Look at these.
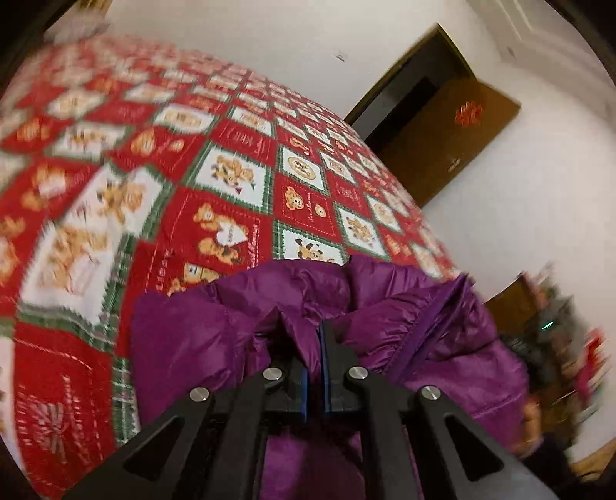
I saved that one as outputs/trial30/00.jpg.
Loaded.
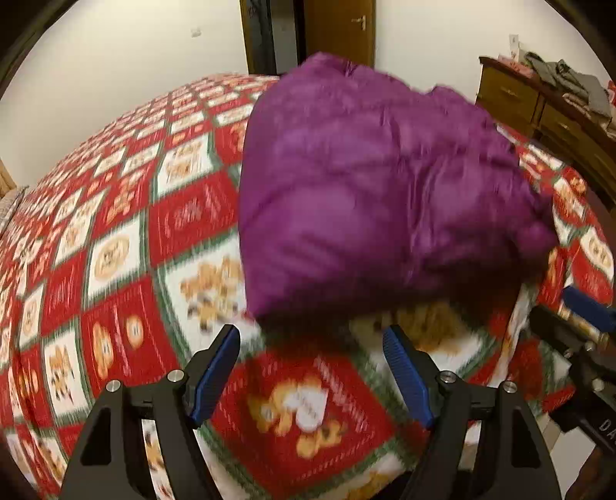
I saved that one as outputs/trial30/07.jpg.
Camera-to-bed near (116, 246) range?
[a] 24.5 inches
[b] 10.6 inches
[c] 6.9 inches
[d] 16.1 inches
[c]
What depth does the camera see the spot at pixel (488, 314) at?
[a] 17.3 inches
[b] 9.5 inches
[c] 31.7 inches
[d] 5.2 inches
[d]
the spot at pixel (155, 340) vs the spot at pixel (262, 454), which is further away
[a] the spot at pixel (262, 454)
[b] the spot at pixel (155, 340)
[b]
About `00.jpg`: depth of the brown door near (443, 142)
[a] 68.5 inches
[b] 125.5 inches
[a]
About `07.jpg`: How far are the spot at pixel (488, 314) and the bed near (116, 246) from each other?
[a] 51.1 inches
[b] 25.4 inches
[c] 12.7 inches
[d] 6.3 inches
[c]
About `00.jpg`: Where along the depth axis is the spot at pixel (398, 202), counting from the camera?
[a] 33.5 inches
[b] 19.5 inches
[b]
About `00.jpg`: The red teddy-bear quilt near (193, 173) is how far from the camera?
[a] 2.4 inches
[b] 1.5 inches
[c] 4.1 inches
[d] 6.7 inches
[d]
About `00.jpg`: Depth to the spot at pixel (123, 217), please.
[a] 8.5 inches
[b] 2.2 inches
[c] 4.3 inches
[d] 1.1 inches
[c]
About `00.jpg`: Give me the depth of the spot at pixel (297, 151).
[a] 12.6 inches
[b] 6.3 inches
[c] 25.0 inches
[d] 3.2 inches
[a]
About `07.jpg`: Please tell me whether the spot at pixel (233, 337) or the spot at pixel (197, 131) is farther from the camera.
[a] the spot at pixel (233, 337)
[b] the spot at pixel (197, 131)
[b]
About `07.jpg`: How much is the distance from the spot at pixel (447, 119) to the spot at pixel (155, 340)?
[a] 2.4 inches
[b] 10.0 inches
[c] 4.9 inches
[b]
